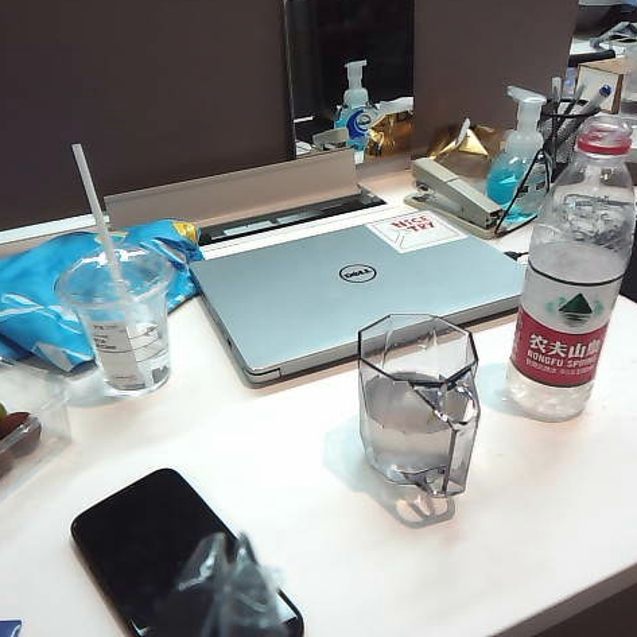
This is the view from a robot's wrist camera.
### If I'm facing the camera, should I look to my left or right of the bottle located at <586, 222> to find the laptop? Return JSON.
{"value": "right"}

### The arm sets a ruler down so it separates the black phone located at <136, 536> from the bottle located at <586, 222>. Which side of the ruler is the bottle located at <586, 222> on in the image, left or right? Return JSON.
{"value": "right"}

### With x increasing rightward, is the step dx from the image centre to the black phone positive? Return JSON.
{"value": "no"}

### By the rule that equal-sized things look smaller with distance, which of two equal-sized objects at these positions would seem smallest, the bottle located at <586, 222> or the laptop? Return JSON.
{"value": "the laptop"}

